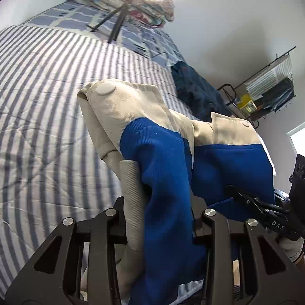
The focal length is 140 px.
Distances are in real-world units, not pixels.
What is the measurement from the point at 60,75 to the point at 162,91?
1.120ft

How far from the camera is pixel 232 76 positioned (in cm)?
186.6

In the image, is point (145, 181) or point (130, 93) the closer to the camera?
point (145, 181)

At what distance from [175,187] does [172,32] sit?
70.34 inches

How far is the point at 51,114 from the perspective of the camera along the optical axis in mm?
210

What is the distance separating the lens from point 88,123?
0.365ft

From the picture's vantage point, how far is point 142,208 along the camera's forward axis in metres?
0.076

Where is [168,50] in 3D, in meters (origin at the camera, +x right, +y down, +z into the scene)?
(0.102, -0.717, 0.829)

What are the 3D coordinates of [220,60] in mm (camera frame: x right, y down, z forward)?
(945, -1303, 1597)

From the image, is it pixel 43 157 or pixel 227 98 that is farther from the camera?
pixel 227 98

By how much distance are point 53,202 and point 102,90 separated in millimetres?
170

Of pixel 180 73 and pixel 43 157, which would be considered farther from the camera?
pixel 180 73

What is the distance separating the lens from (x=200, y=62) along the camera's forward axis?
5.345ft

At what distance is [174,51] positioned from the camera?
906 mm

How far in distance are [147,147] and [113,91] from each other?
0.181 feet

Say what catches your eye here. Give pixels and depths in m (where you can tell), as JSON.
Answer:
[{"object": "striped quilted bed", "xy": [30, 117]}, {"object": "blue-and-beige corduroy jacket", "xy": [164, 164], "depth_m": 0.076}]

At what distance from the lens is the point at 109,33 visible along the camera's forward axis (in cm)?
47.0

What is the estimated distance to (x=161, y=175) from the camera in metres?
0.072
